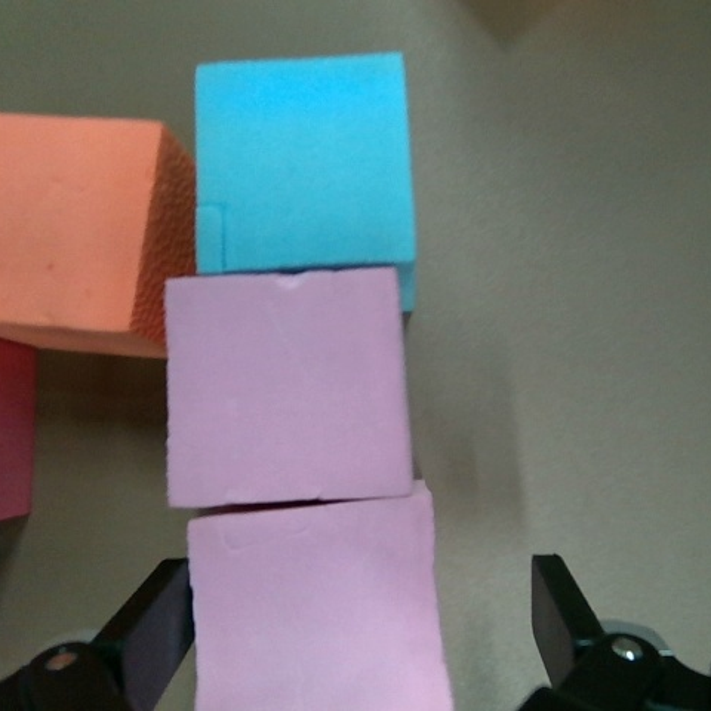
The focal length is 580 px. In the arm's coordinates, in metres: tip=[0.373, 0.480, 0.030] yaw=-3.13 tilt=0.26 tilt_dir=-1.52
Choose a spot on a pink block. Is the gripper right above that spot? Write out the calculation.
Pink block: pixel (317, 613)
Where the gripper would land: (364, 566)
Offset right in the picture: about -0.009 m
Offset up in the picture: about -0.005 m
Picture right, in the arm's axes = (cos(yaw), sin(yaw)) = (cos(-3.13), sin(-3.13)) = (-1.000, -0.012)
Picture up, in the arm's axes = (-sin(yaw), cos(yaw)) = (0.012, -1.000)
Move = offset right * picture right + offset up * picture up = -0.009 * (-1.000, -0.012) + (-0.005) * (0.012, -1.000) = (0.009, 0.005) m
Goal = tip + move = (0.373, 0.480) + (0.009, 0.005) = (0.382, 0.485) m
Length of the move = sqrt(0.009^2 + 0.005^2) = 0.010 m
Lined up (within 0.02 m)? 0.010 < 0.02, so yes
